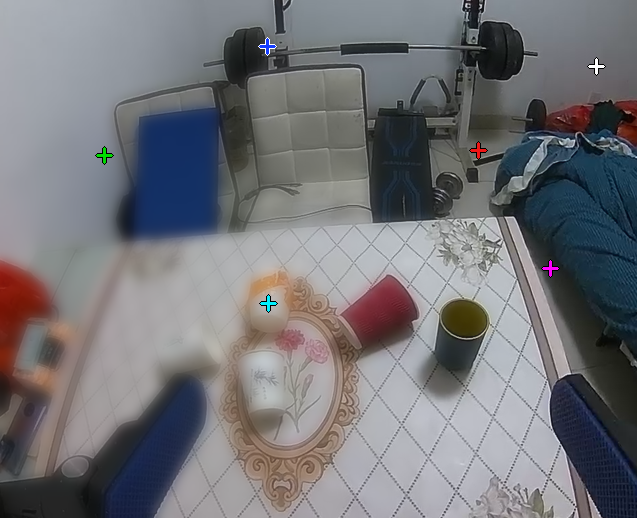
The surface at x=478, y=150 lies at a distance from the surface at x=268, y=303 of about 2.17 m.
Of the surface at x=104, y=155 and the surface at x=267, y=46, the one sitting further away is the surface at x=267, y=46.
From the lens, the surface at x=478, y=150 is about 2.41 m away.
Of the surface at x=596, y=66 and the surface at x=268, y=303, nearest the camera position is the surface at x=268, y=303.
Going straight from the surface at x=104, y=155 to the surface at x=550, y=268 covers 1.89 m.
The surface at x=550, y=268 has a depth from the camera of 1.66 m.
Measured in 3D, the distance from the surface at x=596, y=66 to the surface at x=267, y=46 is 2.14 m.
